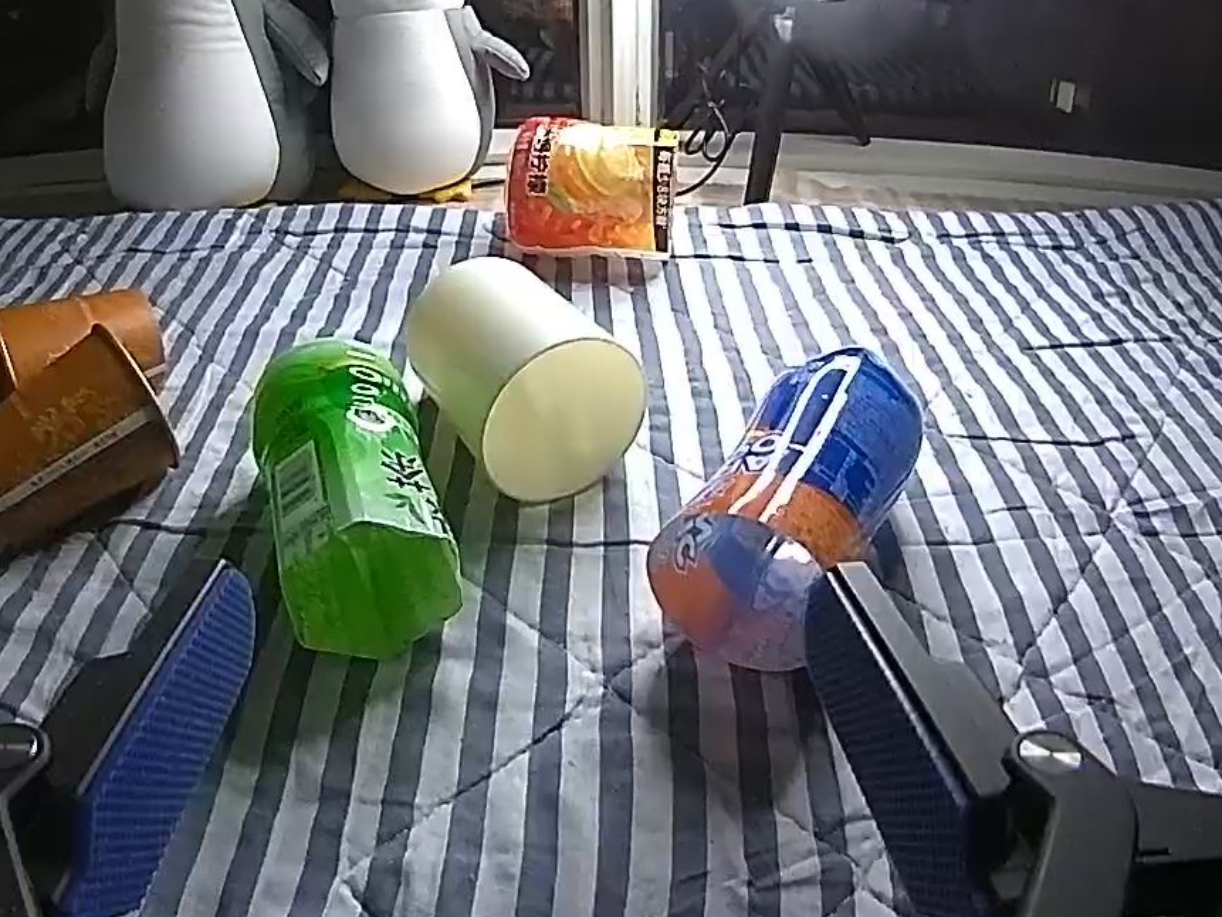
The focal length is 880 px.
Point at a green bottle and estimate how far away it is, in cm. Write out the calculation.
Pixel: (358, 496)
Edges: (266, 517), (433, 482)
Apparent span = √((433 − 266)² + (517 − 482)²) = 171 px
Actual span ≈ 5.8 cm
Depth = focal length × actual span / apparent span = 880 × 5.8 / 171 = 29.8 cm
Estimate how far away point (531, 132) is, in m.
0.520
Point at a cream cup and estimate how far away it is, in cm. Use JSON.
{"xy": [527, 399], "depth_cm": 33.1}
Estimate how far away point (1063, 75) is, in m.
0.675
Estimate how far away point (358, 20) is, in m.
0.615
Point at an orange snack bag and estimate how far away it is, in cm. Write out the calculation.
Pixel: (591, 186)
Edges: (507, 182), (679, 193)
Apparent span = √((679 − 507)² + (193 − 182)²) = 172 px
Actual span ≈ 10.1 cm
Depth = focal length × actual span / apparent span = 880 × 10.1 / 172 = 51.7 cm
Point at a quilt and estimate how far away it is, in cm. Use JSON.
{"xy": [1158, 489], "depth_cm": 32.9}
